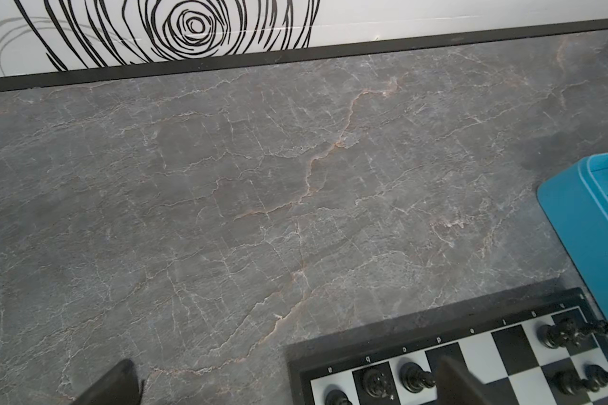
> What direction should the gripper shift laterally to get closer to the blue tray at pixel (x=567, y=218)?
right
> Looking at the picture, is the blue tray at pixel (x=567, y=218) down or up from the board at pixel (x=404, y=337)? Just say which.
up
> Is the board at pixel (x=404, y=337) currently positioned right of the claw? (yes/no)
Yes
> would the gripper's fingertips end up beyond the blue tray at pixel (x=567, y=218) after going 350 mm forward? (yes/no)
Yes
